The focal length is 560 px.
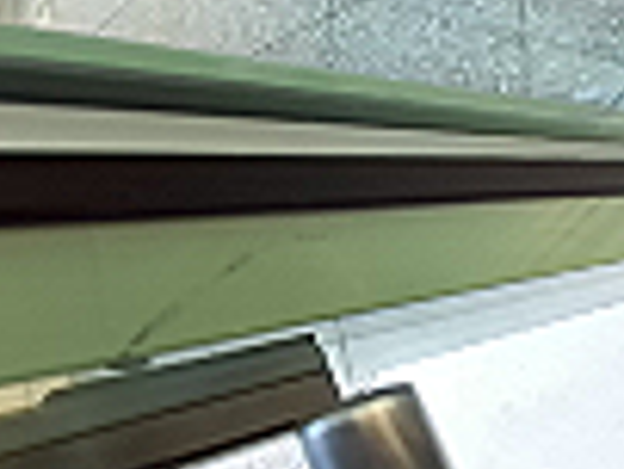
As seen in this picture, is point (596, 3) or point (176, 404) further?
point (596, 3)

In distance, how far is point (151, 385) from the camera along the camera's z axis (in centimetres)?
15.4

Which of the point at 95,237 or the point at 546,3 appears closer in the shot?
the point at 95,237

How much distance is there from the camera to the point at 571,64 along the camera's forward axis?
107.2 cm

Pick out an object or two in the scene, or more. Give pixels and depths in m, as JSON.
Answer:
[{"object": "dark bar", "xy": [219, 416], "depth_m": 0.153}, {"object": "short metallic cylinder", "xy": [379, 453], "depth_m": 0.111}]

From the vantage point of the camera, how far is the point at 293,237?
162mm

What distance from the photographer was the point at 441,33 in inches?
49.28

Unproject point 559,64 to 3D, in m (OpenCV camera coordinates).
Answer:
(0.466, -0.322, 1.085)

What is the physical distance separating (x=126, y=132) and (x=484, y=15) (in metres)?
1.171

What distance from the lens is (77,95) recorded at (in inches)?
6.17

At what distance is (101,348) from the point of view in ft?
0.490

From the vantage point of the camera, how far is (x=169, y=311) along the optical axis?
0.525 ft

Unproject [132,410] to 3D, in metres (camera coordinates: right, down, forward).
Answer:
(-0.048, 0.047, 0.145)

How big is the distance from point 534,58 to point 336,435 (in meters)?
1.153

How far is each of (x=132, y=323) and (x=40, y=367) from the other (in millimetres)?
26

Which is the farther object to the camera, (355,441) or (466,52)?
(466,52)

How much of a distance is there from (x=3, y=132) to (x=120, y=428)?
8.3 cm

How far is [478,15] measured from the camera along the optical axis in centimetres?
118.5
